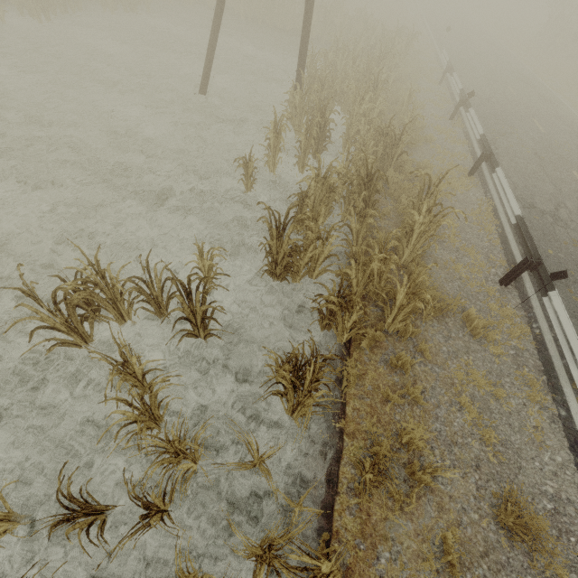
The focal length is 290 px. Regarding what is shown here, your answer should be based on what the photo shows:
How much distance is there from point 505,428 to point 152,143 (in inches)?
444

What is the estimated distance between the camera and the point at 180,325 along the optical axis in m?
5.45

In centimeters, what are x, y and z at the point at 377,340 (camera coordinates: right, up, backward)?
(168, -96, -546)

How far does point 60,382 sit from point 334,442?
4.43 metres

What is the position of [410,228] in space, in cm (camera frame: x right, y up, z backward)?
(254, 128, -605)

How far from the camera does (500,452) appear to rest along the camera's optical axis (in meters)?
4.53

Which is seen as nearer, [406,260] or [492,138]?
[406,260]

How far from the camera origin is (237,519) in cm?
387

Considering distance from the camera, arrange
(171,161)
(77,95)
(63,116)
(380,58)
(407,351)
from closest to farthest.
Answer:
(407,351) < (171,161) < (63,116) < (77,95) < (380,58)

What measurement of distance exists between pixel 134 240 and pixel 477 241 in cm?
868

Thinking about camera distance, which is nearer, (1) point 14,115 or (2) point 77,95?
(1) point 14,115

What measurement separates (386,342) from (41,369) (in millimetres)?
5902

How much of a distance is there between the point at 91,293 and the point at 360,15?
79.9 feet

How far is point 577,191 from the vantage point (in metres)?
9.92

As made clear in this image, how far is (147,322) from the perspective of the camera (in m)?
5.39

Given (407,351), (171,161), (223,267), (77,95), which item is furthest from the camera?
(77,95)

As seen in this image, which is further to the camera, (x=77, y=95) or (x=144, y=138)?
(x=77, y=95)

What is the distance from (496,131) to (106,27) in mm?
19397

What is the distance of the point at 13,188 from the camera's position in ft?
23.0

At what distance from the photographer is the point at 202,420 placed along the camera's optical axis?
4531mm

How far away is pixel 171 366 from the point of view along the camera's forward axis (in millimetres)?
4969

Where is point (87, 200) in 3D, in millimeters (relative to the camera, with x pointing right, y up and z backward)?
(-4968, 2167, -7113)

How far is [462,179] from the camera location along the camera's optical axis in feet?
31.0
